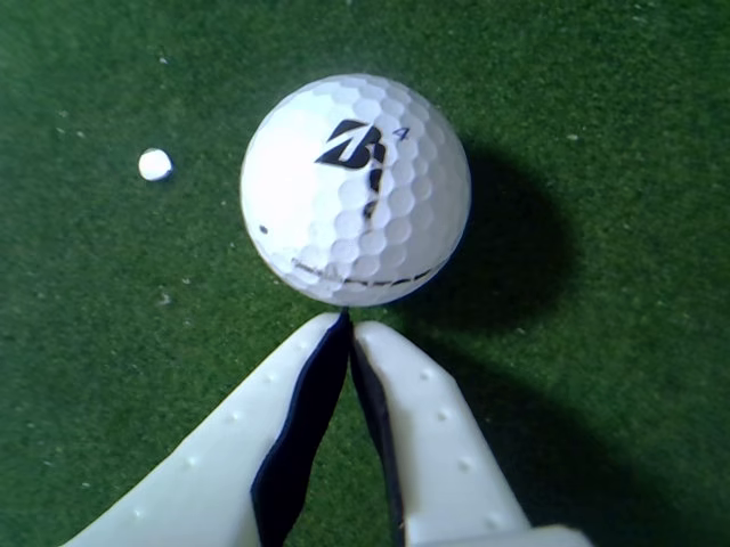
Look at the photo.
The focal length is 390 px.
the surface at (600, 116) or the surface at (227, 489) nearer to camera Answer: the surface at (227, 489)
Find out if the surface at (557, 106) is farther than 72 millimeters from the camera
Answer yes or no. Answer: yes
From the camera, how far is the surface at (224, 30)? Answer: 132 millimeters
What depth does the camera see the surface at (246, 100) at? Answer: 132 millimeters
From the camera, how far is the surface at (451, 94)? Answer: 123 millimeters
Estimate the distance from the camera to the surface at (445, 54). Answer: 123 millimeters
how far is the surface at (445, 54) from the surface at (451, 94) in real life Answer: 12 millimeters
